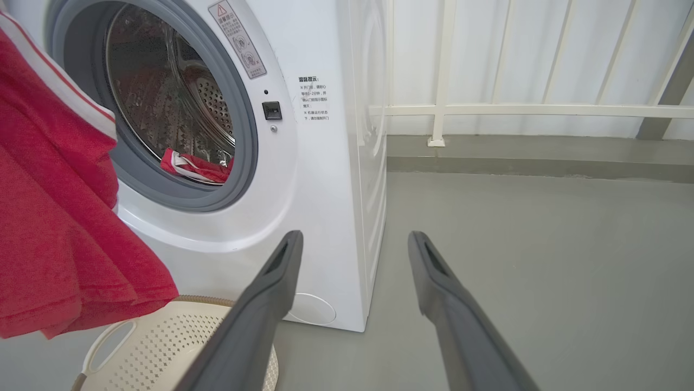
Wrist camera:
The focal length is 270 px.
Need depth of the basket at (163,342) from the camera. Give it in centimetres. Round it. 52 cm
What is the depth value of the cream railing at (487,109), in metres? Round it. 1.01 m
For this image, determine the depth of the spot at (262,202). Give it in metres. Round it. 0.41 m
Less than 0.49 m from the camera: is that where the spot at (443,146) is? no
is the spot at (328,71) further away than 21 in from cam no
